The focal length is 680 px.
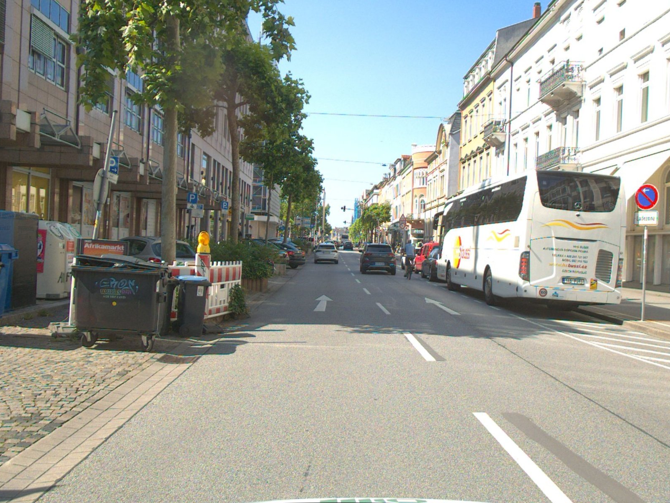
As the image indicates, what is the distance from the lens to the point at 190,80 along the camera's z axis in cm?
1280

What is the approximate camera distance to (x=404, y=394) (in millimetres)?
7130

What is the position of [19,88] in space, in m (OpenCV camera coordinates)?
(-10.68, -5.24, 22.90)

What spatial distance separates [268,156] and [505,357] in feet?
79.7

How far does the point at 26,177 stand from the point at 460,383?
76.7 ft

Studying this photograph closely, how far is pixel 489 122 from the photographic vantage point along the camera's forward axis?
5529 cm

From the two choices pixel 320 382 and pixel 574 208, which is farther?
pixel 574 208

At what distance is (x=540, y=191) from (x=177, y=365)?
34.8 feet

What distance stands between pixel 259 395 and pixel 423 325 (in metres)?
6.26

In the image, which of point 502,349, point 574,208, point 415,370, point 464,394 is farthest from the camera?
point 574,208

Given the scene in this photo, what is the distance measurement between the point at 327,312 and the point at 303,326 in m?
2.67

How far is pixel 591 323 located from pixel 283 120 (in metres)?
11.0

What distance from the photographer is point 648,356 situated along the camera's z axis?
1062 cm

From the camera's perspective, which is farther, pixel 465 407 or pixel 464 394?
pixel 464 394

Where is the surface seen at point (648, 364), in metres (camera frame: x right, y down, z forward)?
(4.56, 1.56, 9.83)

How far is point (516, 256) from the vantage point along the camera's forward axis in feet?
54.9

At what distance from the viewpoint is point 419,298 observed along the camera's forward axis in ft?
63.7

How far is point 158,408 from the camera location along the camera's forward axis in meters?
6.42

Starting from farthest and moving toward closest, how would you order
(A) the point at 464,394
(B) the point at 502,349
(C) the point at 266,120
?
(C) the point at 266,120 > (B) the point at 502,349 > (A) the point at 464,394

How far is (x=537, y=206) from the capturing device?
53.1ft

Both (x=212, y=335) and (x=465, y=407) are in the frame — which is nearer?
(x=465, y=407)

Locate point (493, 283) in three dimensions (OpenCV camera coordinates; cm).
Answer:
(443, 87, 1898)

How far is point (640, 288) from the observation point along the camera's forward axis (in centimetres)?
2692
